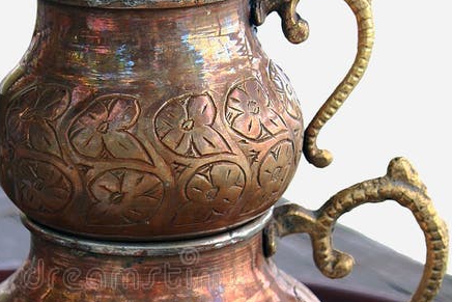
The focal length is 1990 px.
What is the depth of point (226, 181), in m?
0.693
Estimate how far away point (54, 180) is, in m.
0.693
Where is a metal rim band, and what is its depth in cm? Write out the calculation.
Location: (152, 246)
Edge pixels: (34, 236), (260, 231)
Span in the image = sqrt((260 - 34)^2 + (236 - 231)^2) = 226 px
Physical span: about 8.0 cm
Distance from the camera = focal length * physical span / span in the image = 1990 * 8.0 / 226 = 70.4 cm
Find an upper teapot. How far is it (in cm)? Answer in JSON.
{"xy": [137, 74], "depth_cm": 68.6}
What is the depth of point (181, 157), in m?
0.684
